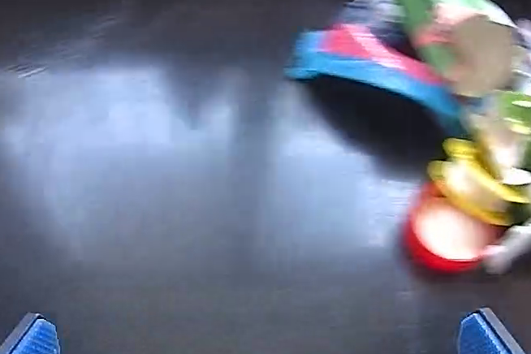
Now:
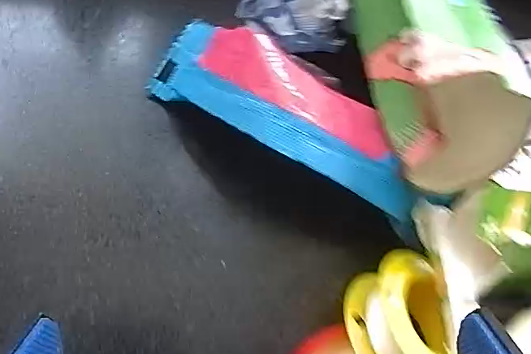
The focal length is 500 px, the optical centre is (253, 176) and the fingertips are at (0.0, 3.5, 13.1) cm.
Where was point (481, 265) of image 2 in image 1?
[511, 139]
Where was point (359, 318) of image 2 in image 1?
[442, 177]
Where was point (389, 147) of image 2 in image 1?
[436, 80]
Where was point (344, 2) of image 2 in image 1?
[393, 11]
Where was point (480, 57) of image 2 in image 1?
[475, 10]
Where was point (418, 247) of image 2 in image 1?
[464, 136]
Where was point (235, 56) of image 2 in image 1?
[339, 42]
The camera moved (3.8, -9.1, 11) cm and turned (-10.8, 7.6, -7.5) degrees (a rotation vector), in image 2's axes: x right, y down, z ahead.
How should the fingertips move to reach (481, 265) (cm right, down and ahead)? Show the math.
In image 1: (511, 139)
Lens distortion: large, but it mostly cancels out here
Corrected for the turn = (511, 139) rotated by (10.8, -7.6, 7.5) degrees = (446, 76)
Shift in y = 76 - 265 = -189 px
Pixels from centre = 76 - 176 = -100 px
Depth = (focal length * move down - pixels from centre * move ahead) / shift = (500 * (-9.1) - (-100) * 11) / (-189) = (-4550 - (-1100)) / (-189) = -3450 / (-189) = 18.3 cm
Right of the camera: about 9.2 cm
Down from the camera: about 3.5 cm
Offset = (right, down, depth) - fingertips = (9.2, 3.5, 18.3) - (0.0, 3.5, 13.1) = (9.2, 0.0, 5.2) cm
If I closed now, would that point be between the fingertips? no
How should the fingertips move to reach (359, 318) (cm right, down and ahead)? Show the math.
In image 1: (442, 177)
Lens distortion: small
Corrected for the turn = (442, 177) rotated by (10.8, -7.6, 7.5) degrees = (376, 104)
Shift in y = 104 - 318 = -214 px
Pixels from centre = 104 - 176 = -72 px
Depth = (focal length * move down - pixels from centre * move ahead) / shift = (500 * (-9.1) - (-72) * 11) / (-214) = (-4550 - (-792)) / (-214) = -3758 / (-214) = 17.6 cm
Right of the camera: about 3.9 cm
Down from the camera: about 5.2 cm
Offset = (right, down, depth) - fingertips = (3.9, 5.2, 17.6) - (0.0, 3.5, 13.1) = (3.9, 1.7, 4.5) cm
If I closed now, would that point be between the fingertips? no
